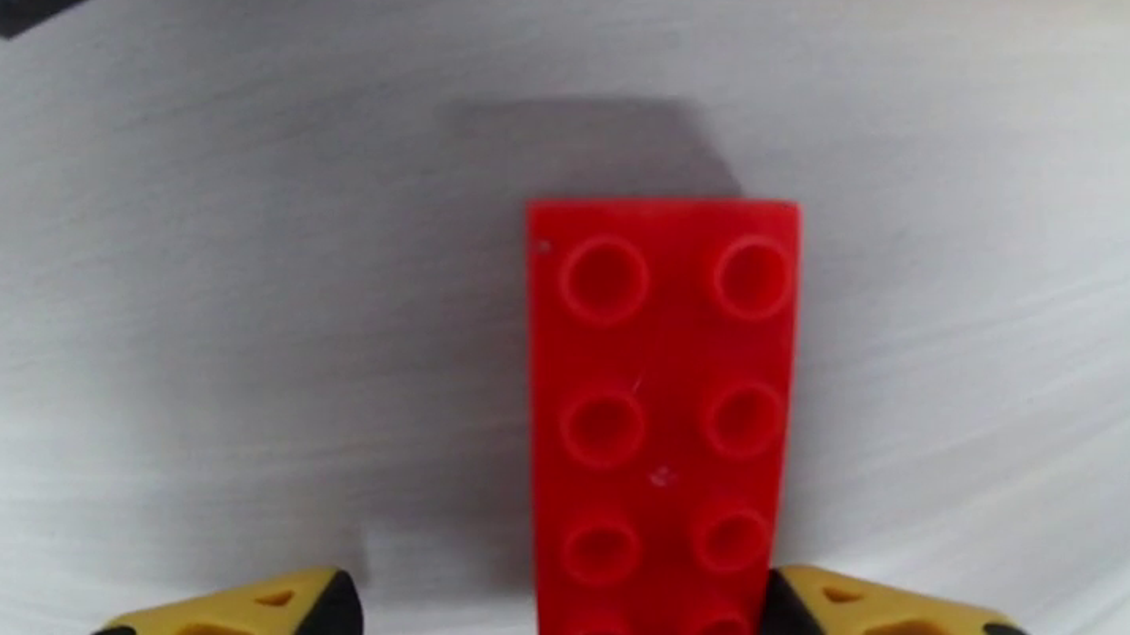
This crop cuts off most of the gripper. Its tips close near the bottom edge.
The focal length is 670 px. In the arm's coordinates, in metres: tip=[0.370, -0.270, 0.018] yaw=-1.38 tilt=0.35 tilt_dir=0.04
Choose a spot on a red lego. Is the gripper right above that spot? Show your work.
Red lego: pixel (663, 300)
Going straight down, the gripper lands at: (551, 620)
Offset right in the image ≈ 0.012 m
Offset up in the image ≈ 0.050 m
Image right, in the arm's axes = (cos(yaw), sin(yaw)) = (cos(-1.38), sin(-1.38)) = (0.190, -0.982)
Image up, in the arm's axes = (-sin(yaw), cos(yaw)) = (0.982, 0.190)
Move = offset right × image right + offset up × image up = 0.012 × (0.190, -0.982) + 0.050 × (0.982, 0.190) = (0.051, -0.002) m
Goal = tip + move = (0.370, -0.270) + (0.051, -0.002) = (0.421, -0.272) m
Distance to move = √(0.051² + (-0.002)²) = 0.051 m
Lined up (within 0.02 m)? 0.051 ≥ 0.02, so no
